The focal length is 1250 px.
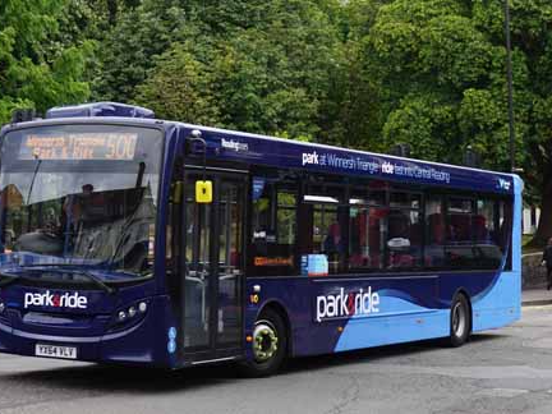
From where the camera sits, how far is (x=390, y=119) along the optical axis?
47.4 metres

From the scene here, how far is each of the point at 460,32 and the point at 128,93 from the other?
1483 cm

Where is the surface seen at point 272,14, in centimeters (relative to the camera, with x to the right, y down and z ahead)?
(-14, -855, 5564)

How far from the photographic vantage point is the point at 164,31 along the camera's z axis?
52.9 metres

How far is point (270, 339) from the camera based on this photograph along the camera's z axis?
14.6m

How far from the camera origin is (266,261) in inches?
572

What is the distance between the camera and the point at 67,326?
12801 millimetres

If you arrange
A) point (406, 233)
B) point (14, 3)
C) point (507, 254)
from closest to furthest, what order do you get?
point (406, 233) → point (507, 254) → point (14, 3)

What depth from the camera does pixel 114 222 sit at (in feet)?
41.8

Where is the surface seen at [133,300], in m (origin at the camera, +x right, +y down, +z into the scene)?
(-1.44, 0.95, 12.60)

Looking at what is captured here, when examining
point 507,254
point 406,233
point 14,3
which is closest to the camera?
point 406,233

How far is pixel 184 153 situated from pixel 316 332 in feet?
11.7

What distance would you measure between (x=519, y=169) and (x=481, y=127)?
2.06m

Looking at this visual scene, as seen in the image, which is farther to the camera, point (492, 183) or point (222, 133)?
point (492, 183)

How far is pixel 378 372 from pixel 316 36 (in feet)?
133

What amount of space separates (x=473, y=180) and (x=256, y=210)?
22.5 feet

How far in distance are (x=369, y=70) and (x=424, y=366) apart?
113ft

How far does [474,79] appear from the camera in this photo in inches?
1804

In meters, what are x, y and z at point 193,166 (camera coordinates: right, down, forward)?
(-0.87, -0.43, 13.25)

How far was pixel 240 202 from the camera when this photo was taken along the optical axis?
14.1 meters

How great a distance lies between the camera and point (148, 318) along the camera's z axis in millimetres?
12589

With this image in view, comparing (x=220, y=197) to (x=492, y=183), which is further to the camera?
(x=492, y=183)

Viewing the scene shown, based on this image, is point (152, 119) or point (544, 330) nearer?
point (152, 119)
